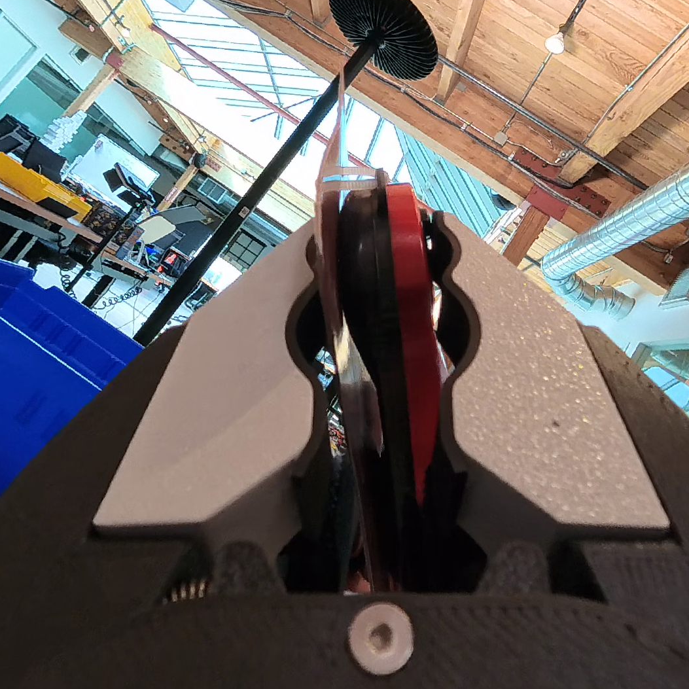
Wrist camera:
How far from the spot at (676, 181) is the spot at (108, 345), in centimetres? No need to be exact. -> About 286 centimetres apart.
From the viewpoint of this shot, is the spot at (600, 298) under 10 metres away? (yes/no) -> Yes.
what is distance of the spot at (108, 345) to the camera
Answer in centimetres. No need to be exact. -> I'd estimate 61 centimetres.
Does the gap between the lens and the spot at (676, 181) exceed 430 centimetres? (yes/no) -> No.
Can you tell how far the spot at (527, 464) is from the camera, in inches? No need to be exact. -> The depth is 3 inches.
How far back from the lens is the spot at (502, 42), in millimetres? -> Close to 3432 millimetres.
